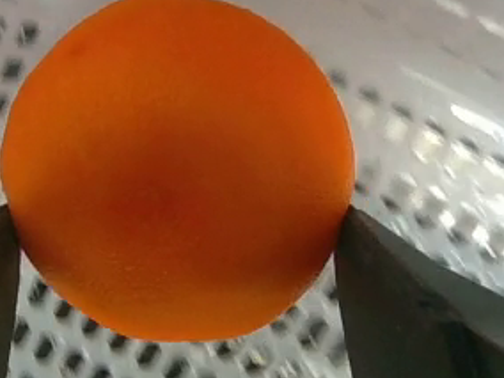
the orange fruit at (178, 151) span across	6.7 centimetres.
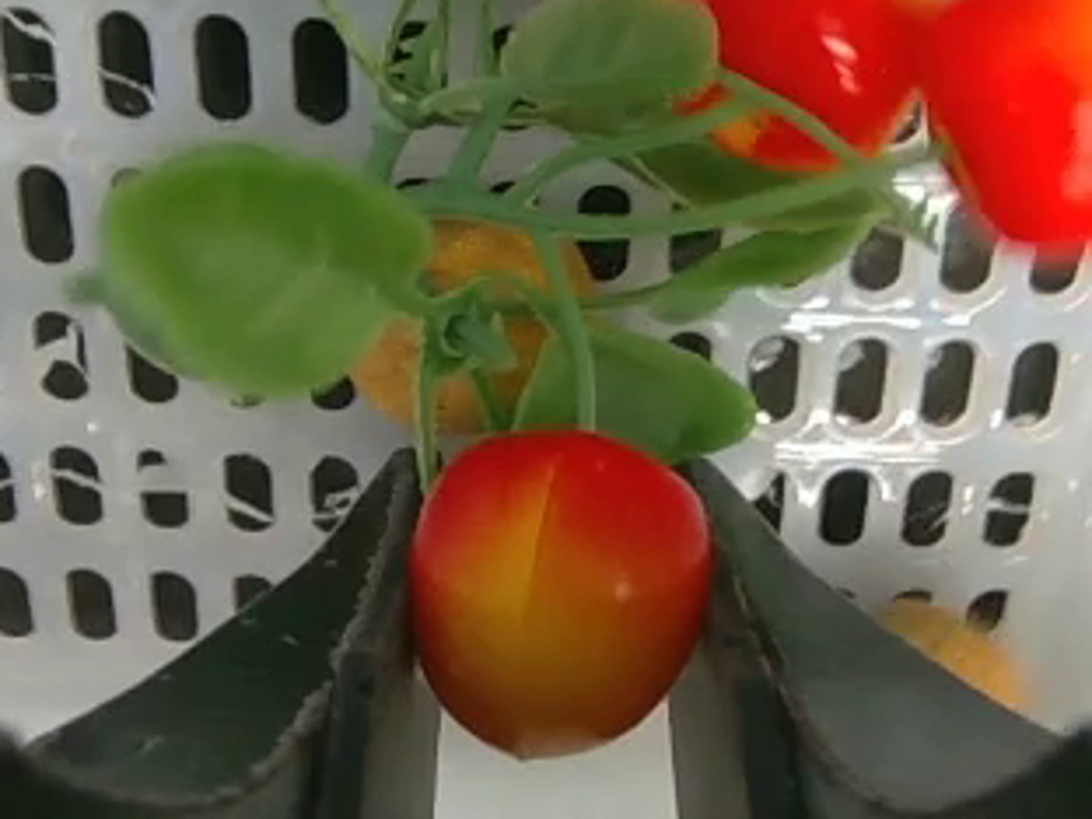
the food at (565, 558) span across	2.3 centimetres.
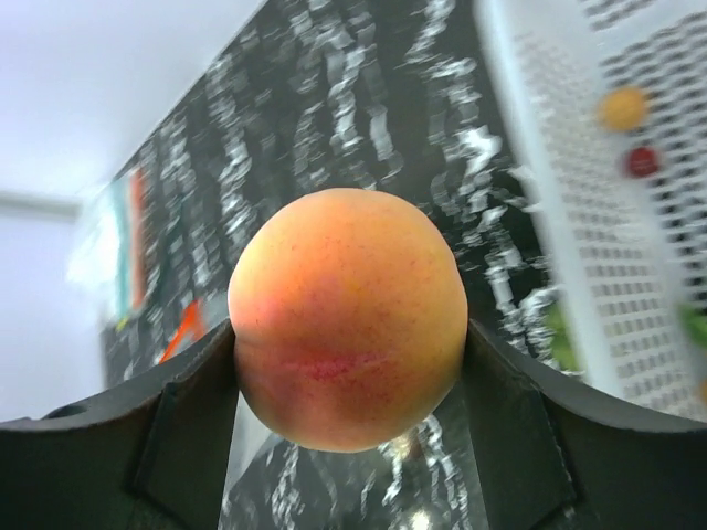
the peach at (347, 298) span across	6.5 centimetres.
